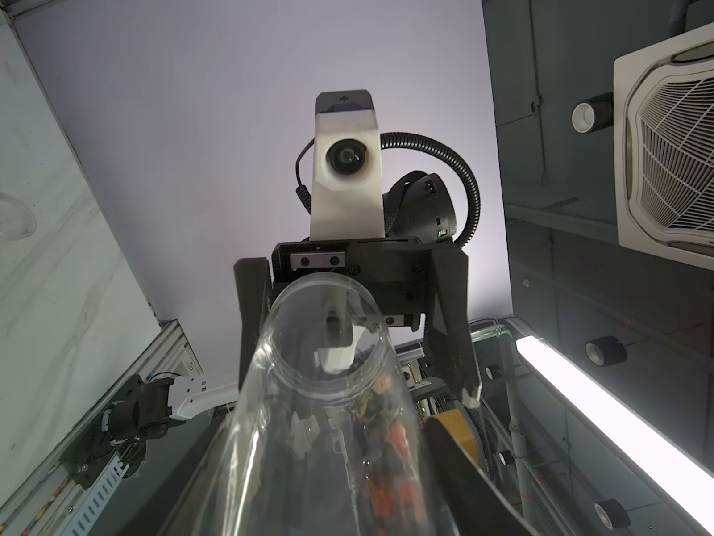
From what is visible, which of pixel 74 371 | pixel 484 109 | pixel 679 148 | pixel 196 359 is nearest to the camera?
pixel 74 371

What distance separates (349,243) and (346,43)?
64.8cm

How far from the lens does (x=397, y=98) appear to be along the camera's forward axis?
0.707 m

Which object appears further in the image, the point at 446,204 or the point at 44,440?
the point at 44,440

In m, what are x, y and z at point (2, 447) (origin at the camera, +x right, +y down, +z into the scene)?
(-0.477, 0.227, 0.358)

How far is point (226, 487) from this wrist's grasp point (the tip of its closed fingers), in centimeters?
3.6

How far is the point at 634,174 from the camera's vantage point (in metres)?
1.734

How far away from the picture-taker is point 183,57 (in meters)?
0.629

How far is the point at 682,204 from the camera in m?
1.555

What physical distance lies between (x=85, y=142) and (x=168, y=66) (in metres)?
0.259

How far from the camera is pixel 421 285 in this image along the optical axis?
0.207 meters

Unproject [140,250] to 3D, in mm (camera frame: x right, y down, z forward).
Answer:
(-570, -44, 734)

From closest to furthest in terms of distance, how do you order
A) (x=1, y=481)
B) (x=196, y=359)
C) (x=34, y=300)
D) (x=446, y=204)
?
(x=446, y=204), (x=1, y=481), (x=34, y=300), (x=196, y=359)

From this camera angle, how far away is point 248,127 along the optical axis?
0.689m

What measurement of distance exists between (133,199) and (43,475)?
0.545 metres

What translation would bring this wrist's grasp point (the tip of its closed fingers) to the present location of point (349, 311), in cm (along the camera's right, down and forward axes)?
(0.6, -3.4, 2.1)

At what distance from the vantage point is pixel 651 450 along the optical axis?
0.510 meters

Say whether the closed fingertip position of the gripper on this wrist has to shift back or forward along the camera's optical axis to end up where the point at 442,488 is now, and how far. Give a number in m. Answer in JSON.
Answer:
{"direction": "back", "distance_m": 0.019}

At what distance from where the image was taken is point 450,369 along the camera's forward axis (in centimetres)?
15.2

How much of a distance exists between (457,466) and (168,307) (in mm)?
909

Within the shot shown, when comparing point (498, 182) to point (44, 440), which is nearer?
point (44, 440)

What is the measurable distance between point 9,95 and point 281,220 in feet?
1.817

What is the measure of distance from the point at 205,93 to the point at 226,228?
0.296m

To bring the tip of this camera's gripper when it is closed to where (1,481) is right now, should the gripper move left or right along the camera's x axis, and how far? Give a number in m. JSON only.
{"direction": "left", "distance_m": 0.456}

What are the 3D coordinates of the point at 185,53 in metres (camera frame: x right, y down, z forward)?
(-0.383, -0.448, 0.627)

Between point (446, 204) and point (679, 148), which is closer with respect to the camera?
point (446, 204)

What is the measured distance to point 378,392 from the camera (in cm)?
8.4
